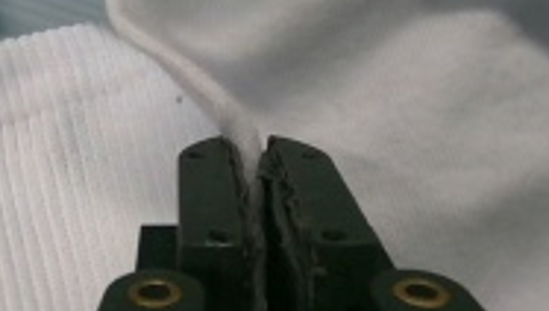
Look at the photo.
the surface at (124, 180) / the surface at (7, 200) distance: 2.7 centimeters.
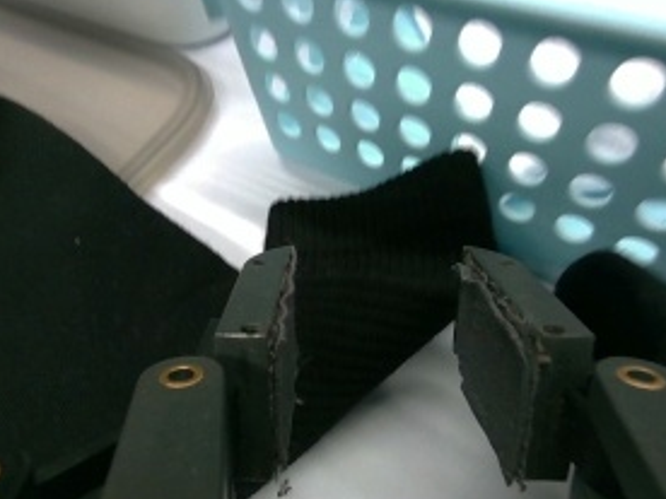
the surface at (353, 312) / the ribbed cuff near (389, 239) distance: 2.1 centimeters.
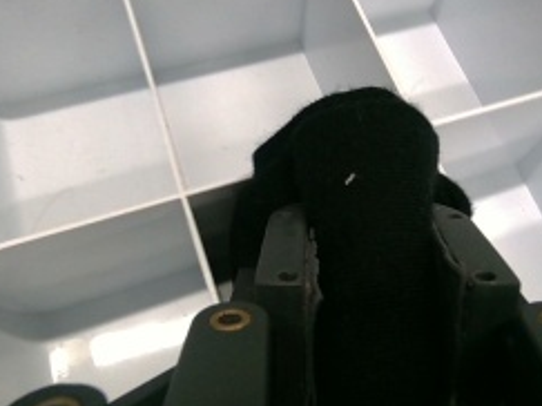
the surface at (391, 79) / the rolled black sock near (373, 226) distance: 6.1 centimeters.
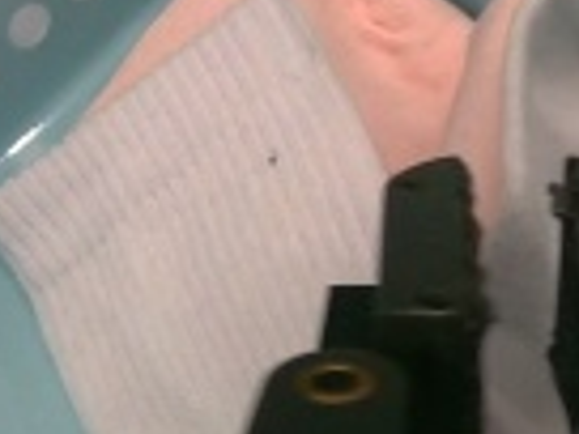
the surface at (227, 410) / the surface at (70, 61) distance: 8.5 centimeters.
